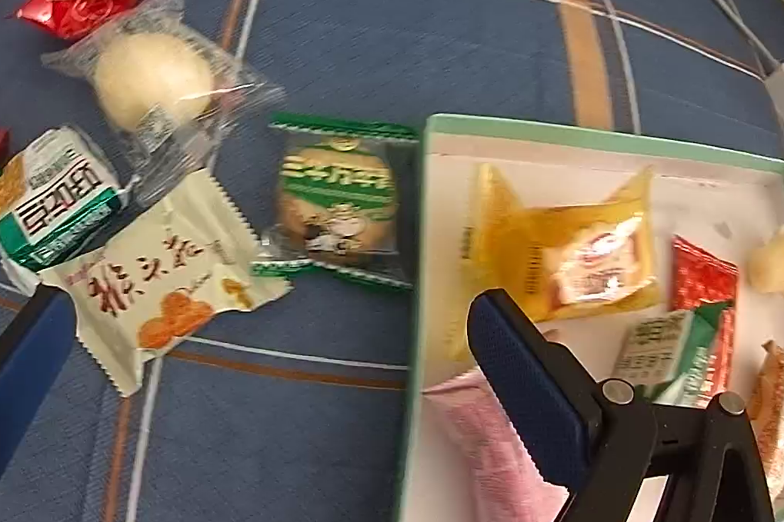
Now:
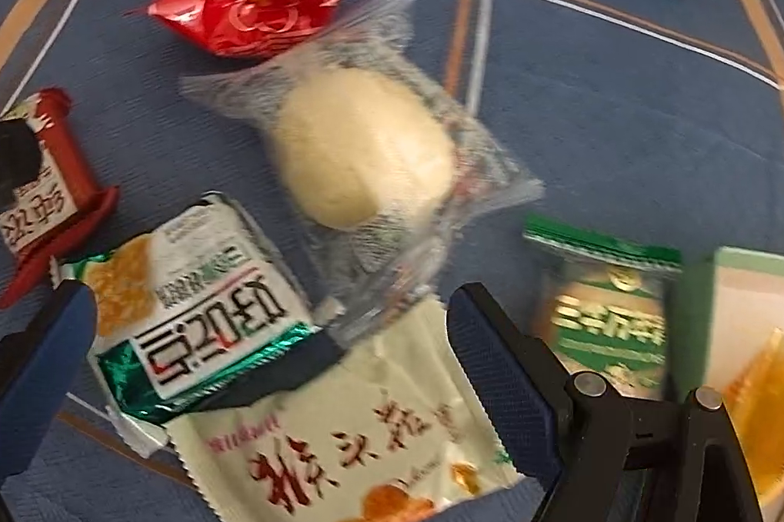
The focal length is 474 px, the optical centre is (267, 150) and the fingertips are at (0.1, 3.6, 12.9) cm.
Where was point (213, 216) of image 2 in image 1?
[60, 134]
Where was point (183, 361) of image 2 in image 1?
[43, 219]
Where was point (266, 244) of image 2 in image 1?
[94, 147]
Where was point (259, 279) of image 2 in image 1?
[86, 165]
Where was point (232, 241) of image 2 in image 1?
[71, 146]
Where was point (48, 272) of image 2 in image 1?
out of view
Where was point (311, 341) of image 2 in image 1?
[121, 202]
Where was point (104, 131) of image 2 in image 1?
out of view
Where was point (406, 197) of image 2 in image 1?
[164, 100]
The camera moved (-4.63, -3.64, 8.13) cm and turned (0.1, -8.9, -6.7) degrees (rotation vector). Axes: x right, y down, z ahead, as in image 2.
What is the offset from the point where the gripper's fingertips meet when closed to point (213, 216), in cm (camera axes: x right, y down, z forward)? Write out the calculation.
In image 1: (60, 134)
Lens distortion: small
Without the rotation = (60, 134) rotated by (-0.1, 8.9, 6.7) degrees = (146, 117)
Shift in y = 117 - 216 = -99 px
Pixels from centre = 117 - 150 = -33 px
Depth = (focal length × move down - pixels from centre × move ahead) / shift = (474 × (-3.64) - (-33) × 8.13) / (-99) = (-1725.36 - (-268.29)) / (-99) = -1457.07 / (-99) = 14.7 cm
Right of the camera = (x - centre x) × depth / focal length = (213 - 267) × 14.7 / 474 = -1.7 cm
Down from the camera = (y - centre y) × depth / focal length = (216 - 150) × 14.7 / 474 = 2.0 cm
From the fingertips = (right, down, depth) - fingertips = (-1.7, 2.0, 14.7) - (0.1, 3.6, 12.9) = (-1.8, -1.6, 1.8) cm
Would the fingertips close on that exact spot? no
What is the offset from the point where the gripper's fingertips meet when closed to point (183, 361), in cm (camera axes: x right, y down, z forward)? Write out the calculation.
In image 1: (43, 219)
Lens distortion: too large to triangulate
Depth by eye ≈ 11.6 cm
Right of the camera ≈ -2.2 cm
Down from the camera ≈ 5.6 cm
From the fingertips = (right, down, depth) - fingertips = (-2.2, 5.6, 11.6) - (0.1, 3.6, 12.9) = (-2.3, 2.0, -1.3) cm
Would the fingertips close on that exact spot? maybe
